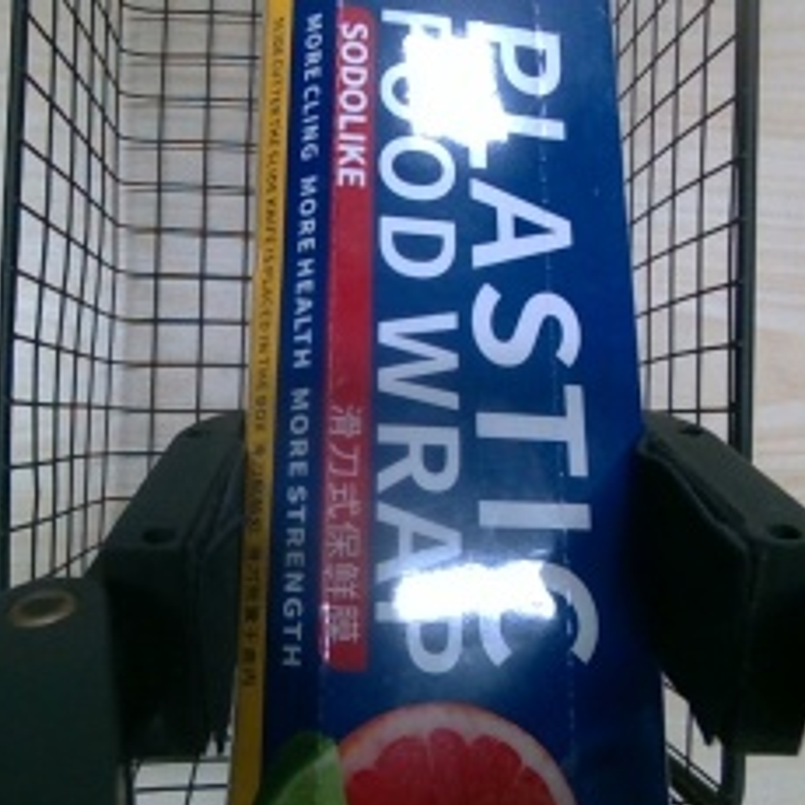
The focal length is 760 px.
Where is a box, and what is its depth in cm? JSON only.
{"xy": [449, 715], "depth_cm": 8.0}
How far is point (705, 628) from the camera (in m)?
0.078
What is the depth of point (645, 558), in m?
0.090
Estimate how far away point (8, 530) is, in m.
0.150
